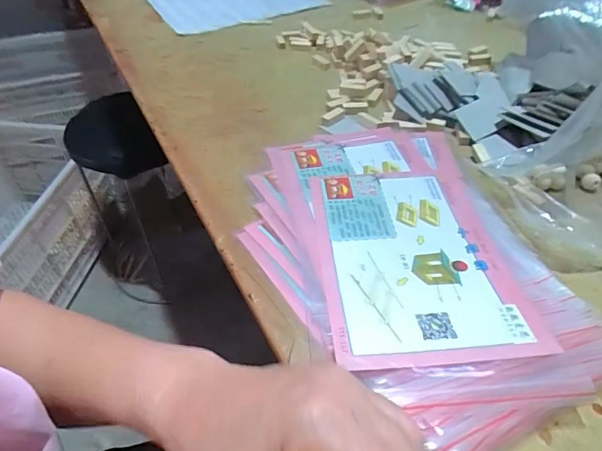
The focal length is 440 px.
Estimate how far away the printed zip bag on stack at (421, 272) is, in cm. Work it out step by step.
Opposite edges: (334, 350), (562, 350)
Real span ≈ 18.5 cm
Span in the image = 562 - 334 = 228 px
Depth = focal length * real span / span in the image = 440 * 18.5 / 228 = 35.7 cm
